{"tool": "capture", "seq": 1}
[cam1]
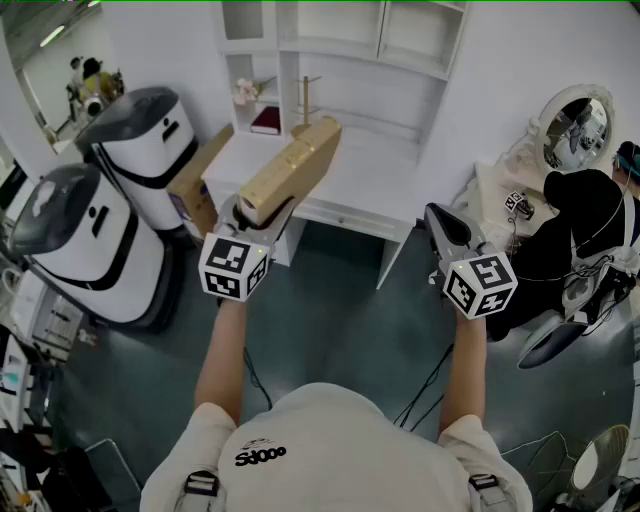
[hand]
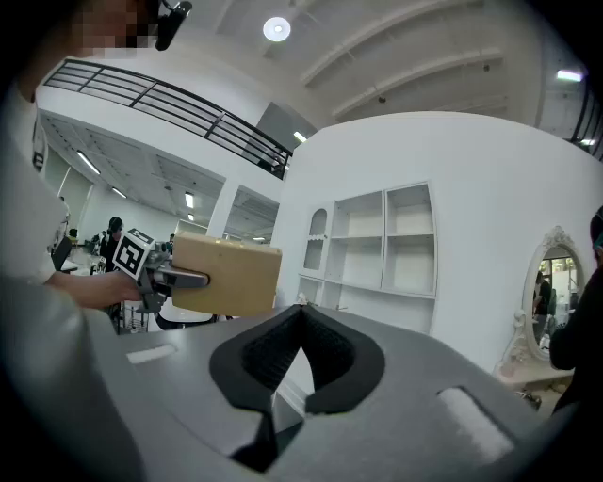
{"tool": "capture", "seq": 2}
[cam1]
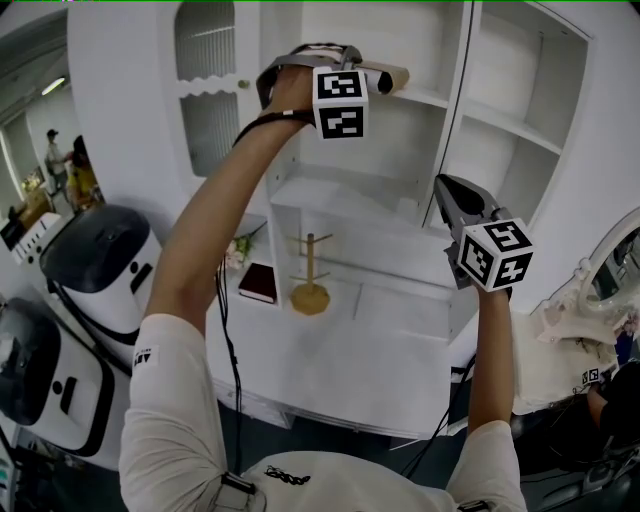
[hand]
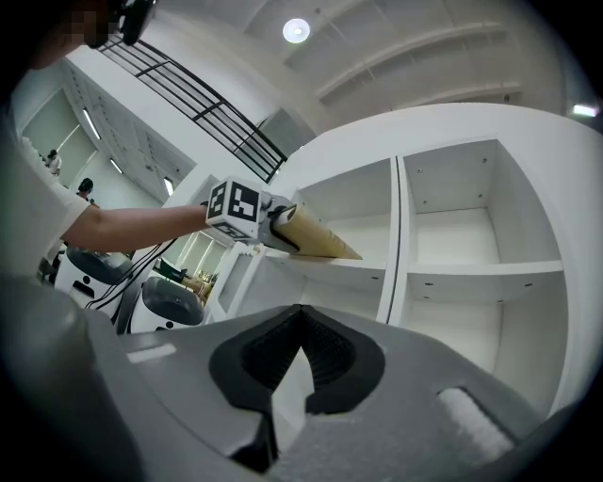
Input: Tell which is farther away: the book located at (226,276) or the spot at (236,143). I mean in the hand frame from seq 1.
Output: spot at (236,143)
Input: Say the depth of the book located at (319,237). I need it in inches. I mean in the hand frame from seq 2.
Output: 10.0
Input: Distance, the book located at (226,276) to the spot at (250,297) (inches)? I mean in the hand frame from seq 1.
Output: 2.5
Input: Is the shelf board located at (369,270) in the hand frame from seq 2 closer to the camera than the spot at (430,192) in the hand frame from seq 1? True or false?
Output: true
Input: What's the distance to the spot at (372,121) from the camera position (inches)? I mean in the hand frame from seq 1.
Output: 52.8
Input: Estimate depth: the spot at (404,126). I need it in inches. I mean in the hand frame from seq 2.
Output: 28.3
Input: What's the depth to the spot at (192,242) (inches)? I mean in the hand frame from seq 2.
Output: 188.4
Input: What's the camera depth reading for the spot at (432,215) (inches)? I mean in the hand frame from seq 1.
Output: 24.0
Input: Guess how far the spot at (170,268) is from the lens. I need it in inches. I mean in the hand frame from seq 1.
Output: 8.0
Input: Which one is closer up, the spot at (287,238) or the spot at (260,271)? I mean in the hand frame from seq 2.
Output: spot at (287,238)
